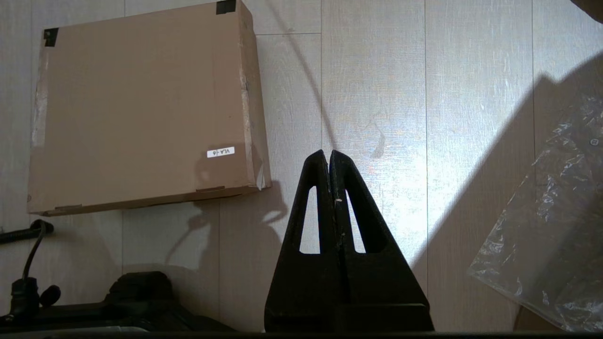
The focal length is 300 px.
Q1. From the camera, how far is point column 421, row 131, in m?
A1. 0.602m

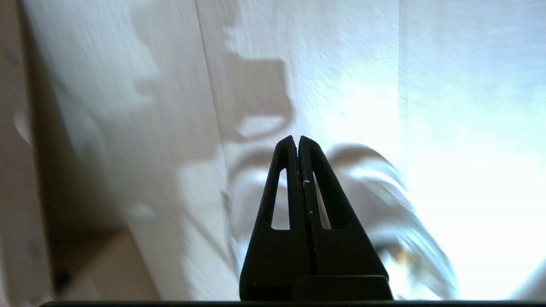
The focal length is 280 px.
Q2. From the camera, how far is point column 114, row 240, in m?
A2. 0.349m

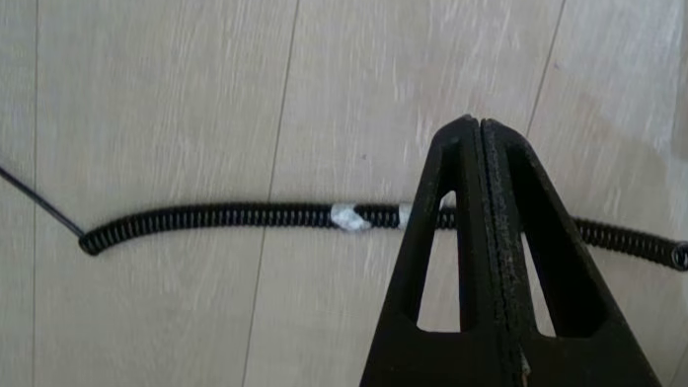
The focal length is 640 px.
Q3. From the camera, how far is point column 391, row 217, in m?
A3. 0.560m

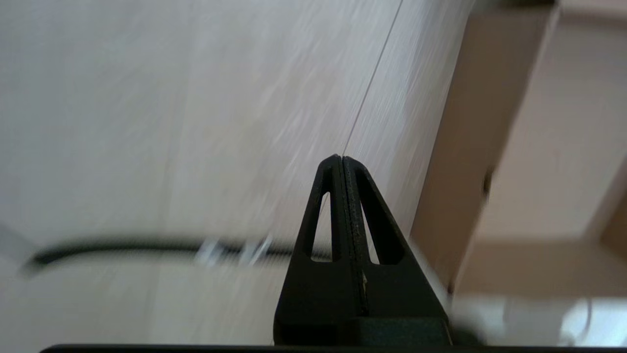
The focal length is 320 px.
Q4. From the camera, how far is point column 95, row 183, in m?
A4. 0.396m

